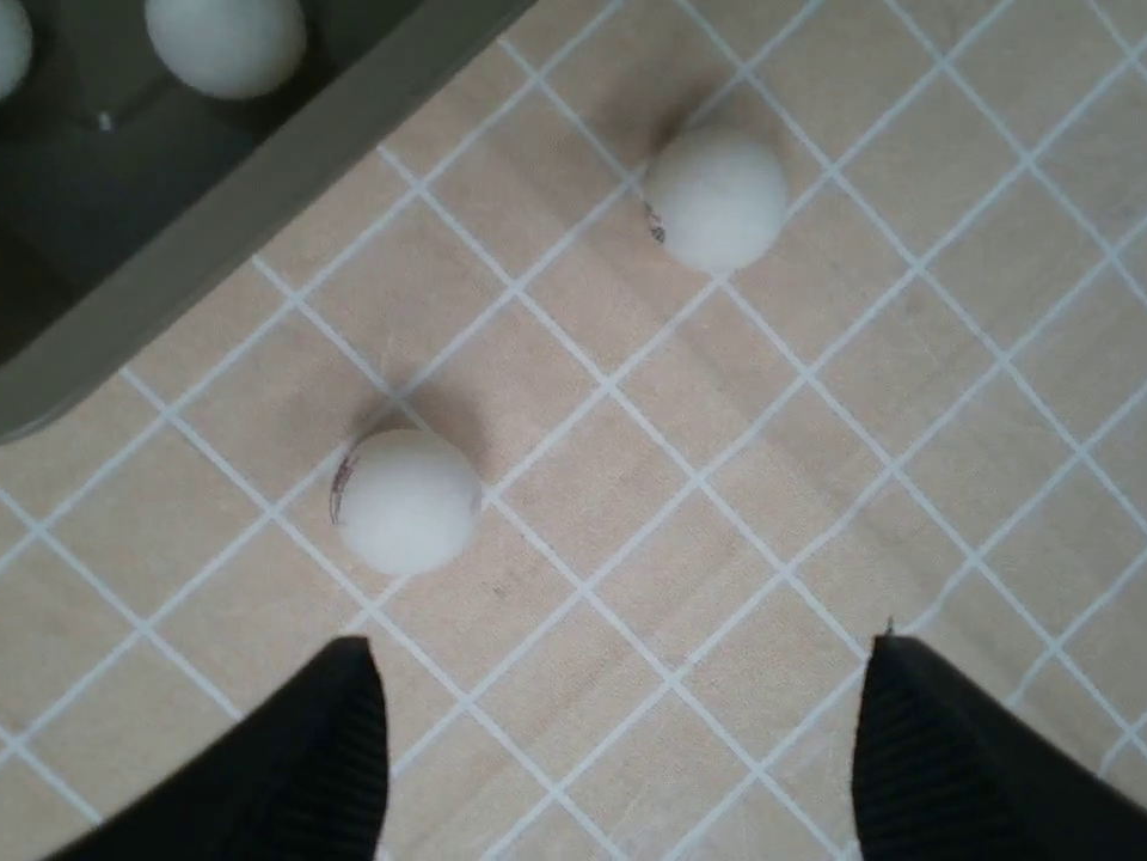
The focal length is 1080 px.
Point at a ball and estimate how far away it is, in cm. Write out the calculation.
Position in the image: (716, 183)
Opposite edges: (651, 166), (780, 231)
Size in pixels = sqrt((780 - 651)^2 + (231 - 166)^2) = 144 px
Actual size: about 3.9 cm
Distance from the camera = focal length * actual size / size in pixels = 1080 * 3.9 / 144 = 29.2 cm
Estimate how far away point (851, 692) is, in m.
0.333
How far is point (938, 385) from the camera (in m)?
0.331
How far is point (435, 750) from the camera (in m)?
0.316
